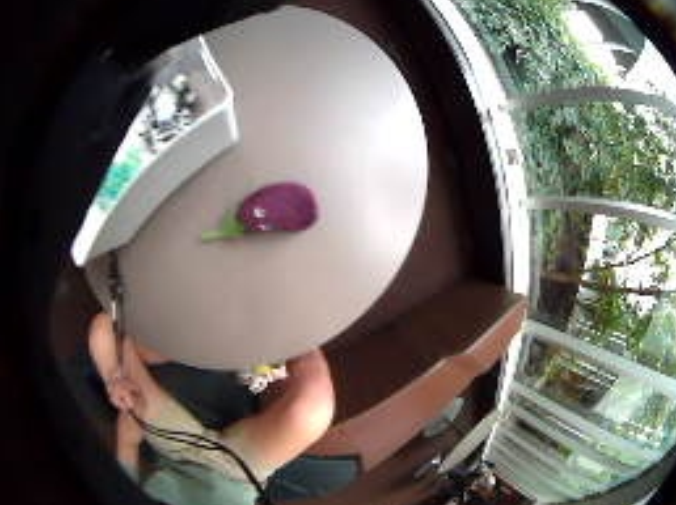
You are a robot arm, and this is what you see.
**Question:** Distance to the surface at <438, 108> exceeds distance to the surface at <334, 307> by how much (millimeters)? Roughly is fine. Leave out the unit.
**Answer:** 589

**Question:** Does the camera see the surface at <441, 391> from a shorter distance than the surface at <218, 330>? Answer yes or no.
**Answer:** No.

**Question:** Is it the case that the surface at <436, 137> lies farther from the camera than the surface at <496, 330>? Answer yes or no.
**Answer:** Yes.

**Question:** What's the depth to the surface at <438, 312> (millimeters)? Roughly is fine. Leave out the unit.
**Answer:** 982

